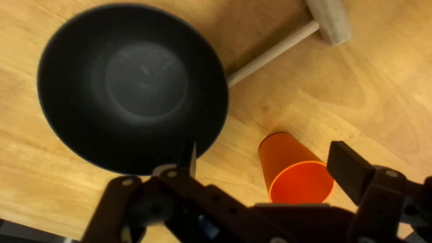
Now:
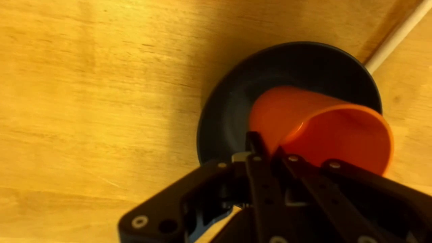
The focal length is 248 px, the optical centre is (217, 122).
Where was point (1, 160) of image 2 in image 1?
out of view
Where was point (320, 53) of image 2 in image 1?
[185, 32]
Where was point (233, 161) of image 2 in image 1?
on the gripper
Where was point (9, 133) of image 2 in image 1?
out of view
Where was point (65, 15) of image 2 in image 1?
out of view
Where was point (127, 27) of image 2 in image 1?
out of view
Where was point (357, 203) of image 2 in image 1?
on the gripper
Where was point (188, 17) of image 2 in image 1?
out of view
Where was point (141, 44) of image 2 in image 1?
out of view
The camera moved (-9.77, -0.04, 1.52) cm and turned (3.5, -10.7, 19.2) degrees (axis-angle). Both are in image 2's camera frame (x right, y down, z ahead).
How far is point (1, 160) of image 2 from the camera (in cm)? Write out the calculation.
Match in image 1: out of view, so can't triangulate
Estimated depth ~ 28.1 cm
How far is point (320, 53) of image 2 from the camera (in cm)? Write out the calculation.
Match in image 1: (185, 32)
Lens distortion: small
Corrected for the turn = (185, 32) rotated by (-3.5, 10.7, -19.2) degrees = (206, 57)
Shift in x = 206 - 320 = -114 px
Pixels from centre = 206 - 217 = -11 px
Depth = (focal length * move right - pixels from centre * move ahead) / shift = (248 * (-9.77) - (-11) * 1.52) / (-114) = (-2422.96 - (-16.72)) / (-114) = -2406.24 / (-114) = 21.1 cm
